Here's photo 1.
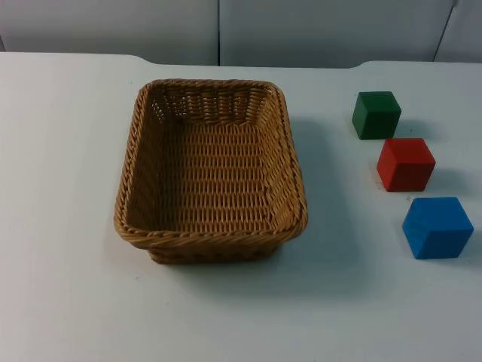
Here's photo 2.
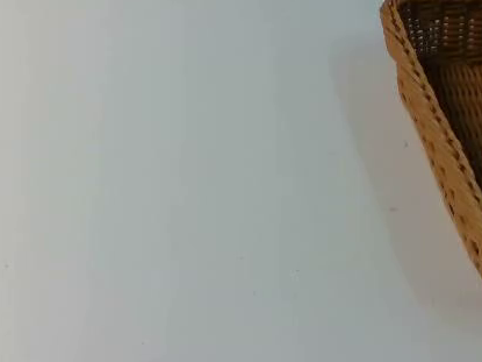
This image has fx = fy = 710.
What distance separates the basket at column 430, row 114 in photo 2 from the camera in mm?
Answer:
I'd say 517 millimetres.
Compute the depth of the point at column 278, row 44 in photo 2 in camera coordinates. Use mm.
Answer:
Around 666 millimetres.
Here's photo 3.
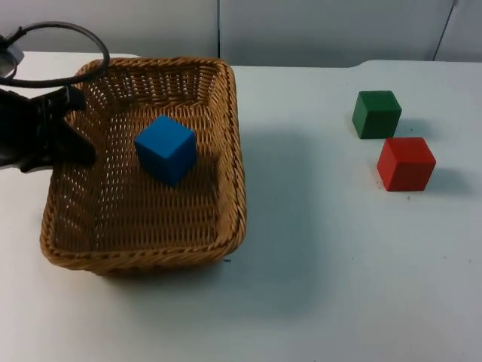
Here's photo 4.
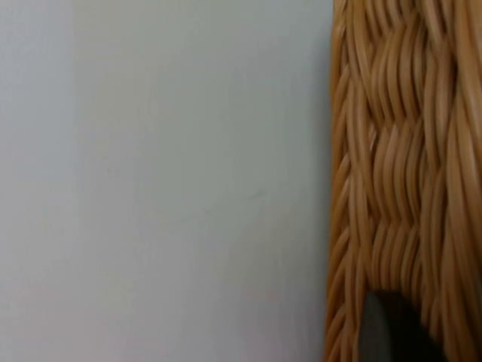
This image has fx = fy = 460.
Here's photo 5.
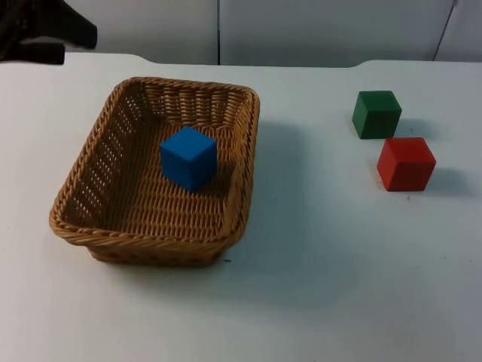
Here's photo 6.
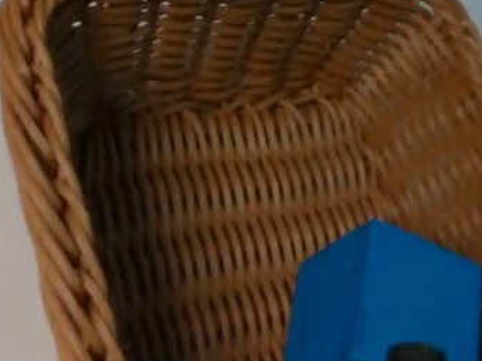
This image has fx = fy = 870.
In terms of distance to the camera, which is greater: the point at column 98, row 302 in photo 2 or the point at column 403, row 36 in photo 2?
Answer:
It's the point at column 403, row 36 in photo 2.
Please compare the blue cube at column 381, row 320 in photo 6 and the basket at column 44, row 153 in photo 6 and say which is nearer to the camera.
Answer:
The closer one is the basket.
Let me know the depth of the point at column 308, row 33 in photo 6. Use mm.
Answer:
Maybe 345 millimetres.
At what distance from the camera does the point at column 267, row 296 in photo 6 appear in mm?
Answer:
About 334 millimetres from the camera.
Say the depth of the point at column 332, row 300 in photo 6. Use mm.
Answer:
That's 308 millimetres.
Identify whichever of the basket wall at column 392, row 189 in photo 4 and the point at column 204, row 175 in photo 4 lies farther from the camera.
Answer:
The point at column 204, row 175 in photo 4 is farther.
